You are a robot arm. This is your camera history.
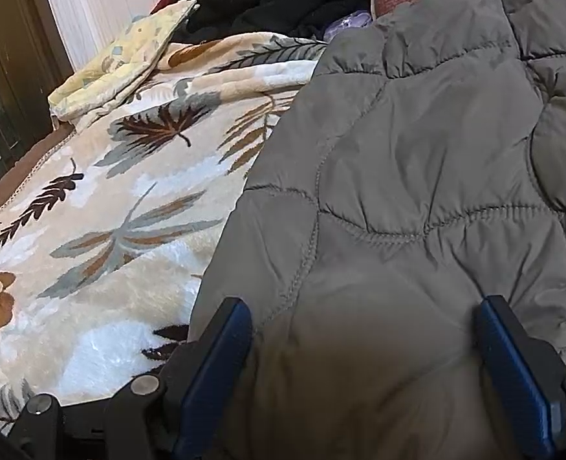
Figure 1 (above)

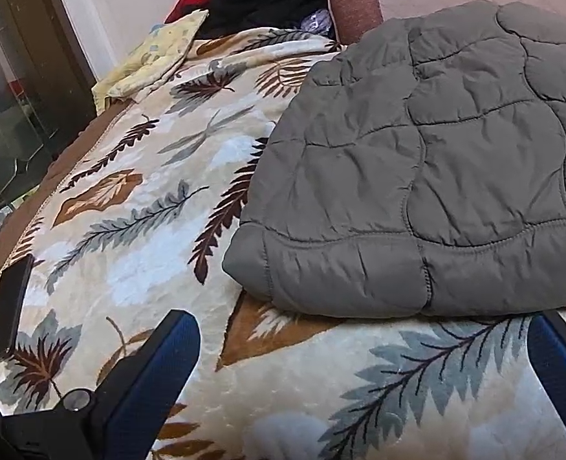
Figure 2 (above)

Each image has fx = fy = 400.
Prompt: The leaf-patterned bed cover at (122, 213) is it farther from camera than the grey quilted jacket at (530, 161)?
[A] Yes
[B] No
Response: [A] Yes

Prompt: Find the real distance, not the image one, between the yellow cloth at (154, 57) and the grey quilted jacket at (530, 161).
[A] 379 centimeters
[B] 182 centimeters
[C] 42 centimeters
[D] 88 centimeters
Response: [D] 88 centimeters

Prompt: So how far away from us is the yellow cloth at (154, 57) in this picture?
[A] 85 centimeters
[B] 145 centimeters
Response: [A] 85 centimeters

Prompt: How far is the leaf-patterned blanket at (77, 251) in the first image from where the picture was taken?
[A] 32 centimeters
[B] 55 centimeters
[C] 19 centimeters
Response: [A] 32 centimeters

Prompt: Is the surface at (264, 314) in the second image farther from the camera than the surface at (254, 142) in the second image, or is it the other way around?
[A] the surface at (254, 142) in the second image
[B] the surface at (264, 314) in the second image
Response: [A] the surface at (254, 142) in the second image

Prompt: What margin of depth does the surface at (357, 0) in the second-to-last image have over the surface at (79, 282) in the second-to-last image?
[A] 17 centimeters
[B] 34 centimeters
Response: [A] 17 centimeters

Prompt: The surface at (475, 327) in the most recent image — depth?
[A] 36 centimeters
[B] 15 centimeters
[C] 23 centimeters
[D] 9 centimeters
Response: [C] 23 centimeters

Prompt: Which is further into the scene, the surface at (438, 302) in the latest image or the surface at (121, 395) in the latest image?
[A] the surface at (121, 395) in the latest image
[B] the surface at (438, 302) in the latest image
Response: [B] the surface at (438, 302) in the latest image

